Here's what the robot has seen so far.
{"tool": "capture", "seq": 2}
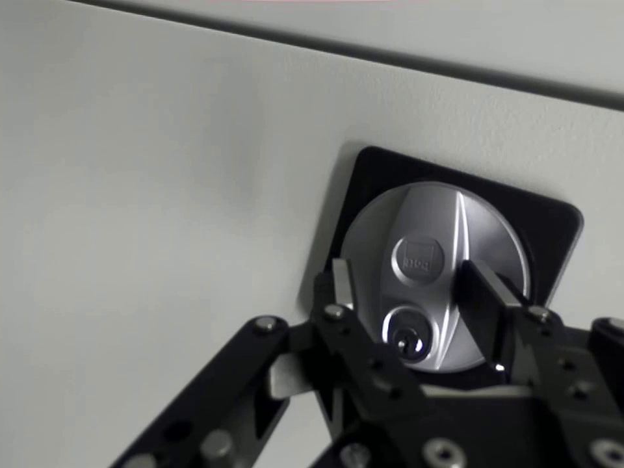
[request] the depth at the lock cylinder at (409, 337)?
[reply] 0.172 m
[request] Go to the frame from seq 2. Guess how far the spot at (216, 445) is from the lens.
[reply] 0.082 m
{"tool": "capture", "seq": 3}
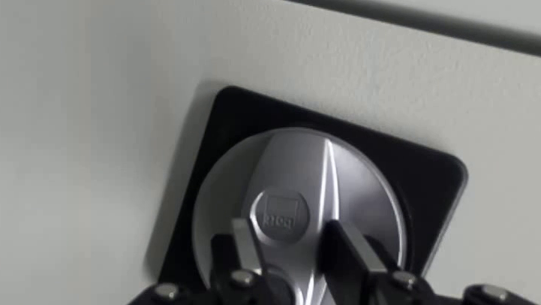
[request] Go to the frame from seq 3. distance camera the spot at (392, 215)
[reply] 0.171 m
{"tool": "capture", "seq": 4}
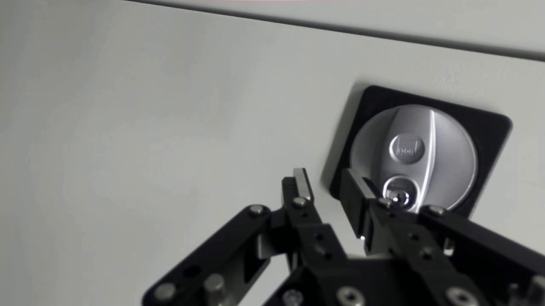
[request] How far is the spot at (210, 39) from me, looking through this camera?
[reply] 0.295 m
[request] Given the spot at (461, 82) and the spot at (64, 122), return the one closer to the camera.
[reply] the spot at (461, 82)
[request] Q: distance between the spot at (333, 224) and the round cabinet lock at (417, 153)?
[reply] 0.082 m
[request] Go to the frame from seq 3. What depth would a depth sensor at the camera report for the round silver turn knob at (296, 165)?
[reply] 0.175 m
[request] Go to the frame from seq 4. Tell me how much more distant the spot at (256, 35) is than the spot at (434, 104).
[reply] 0.077 m
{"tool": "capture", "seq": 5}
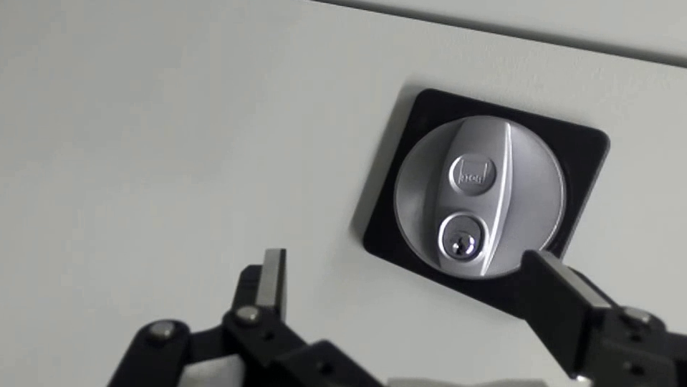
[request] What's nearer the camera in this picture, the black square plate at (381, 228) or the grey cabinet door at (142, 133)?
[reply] the black square plate
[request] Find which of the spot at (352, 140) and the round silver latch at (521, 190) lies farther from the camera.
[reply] the spot at (352, 140)
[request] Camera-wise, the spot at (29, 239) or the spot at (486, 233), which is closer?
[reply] the spot at (486, 233)
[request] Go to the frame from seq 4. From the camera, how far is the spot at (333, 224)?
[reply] 0.225 m
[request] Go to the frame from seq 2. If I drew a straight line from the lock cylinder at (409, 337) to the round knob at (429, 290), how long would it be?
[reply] 0.020 m
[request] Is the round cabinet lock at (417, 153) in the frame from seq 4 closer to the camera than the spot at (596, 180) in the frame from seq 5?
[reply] yes
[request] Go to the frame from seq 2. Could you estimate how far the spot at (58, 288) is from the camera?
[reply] 0.308 m
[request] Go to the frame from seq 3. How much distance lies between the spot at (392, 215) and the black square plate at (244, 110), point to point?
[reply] 0.063 m
